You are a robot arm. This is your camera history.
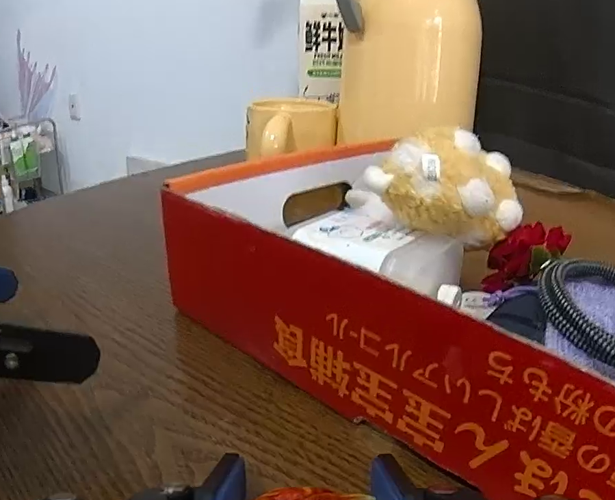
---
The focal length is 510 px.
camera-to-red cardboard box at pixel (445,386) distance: 0.154 metres
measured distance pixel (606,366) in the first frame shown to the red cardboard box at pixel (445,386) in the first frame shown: 0.078 metres
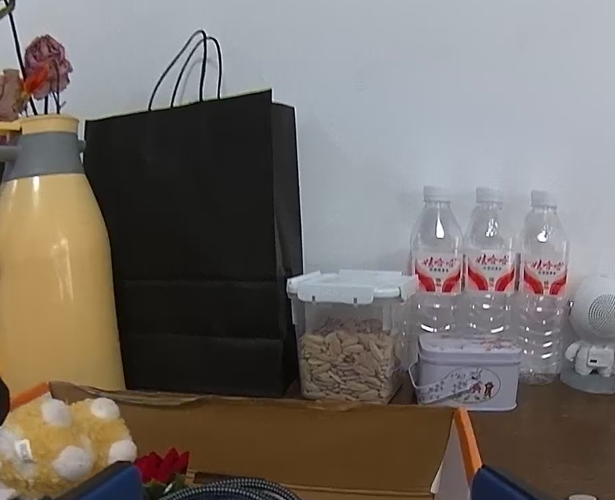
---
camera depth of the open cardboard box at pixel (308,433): 0.333 metres
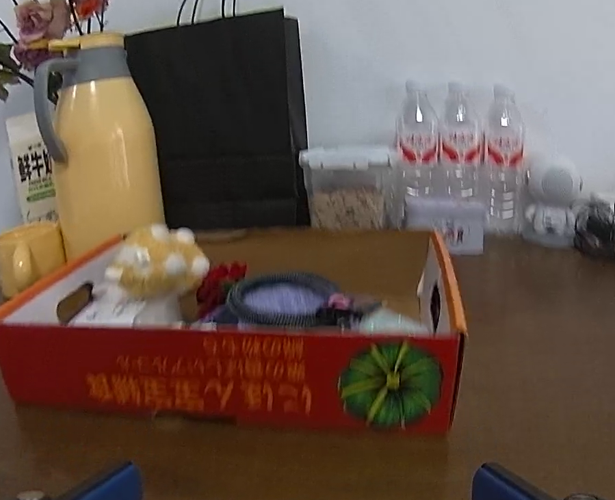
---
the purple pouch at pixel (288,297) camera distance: 0.396 metres
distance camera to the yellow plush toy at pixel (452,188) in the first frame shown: 0.235 metres
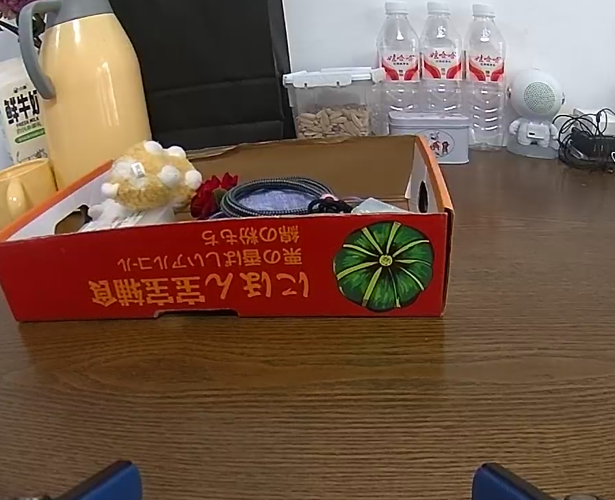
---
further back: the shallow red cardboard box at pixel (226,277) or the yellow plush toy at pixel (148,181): the yellow plush toy
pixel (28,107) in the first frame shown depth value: 1.867 metres
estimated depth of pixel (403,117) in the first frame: 0.465 metres
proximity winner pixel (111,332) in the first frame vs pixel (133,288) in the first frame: pixel (111,332) in the first frame
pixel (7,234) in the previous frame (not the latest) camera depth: 0.606 metres
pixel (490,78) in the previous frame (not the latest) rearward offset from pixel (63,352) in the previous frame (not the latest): 0.395 metres
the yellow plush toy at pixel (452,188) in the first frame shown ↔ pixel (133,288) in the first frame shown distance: 0.195 metres
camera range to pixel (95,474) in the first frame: 0.166 metres
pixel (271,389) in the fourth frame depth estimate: 0.262 metres
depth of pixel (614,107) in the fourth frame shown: 0.711 metres
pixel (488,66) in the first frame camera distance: 0.534 metres
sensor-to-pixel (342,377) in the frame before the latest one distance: 0.280 metres
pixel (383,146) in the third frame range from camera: 0.760 metres
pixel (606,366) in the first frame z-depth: 0.174 metres
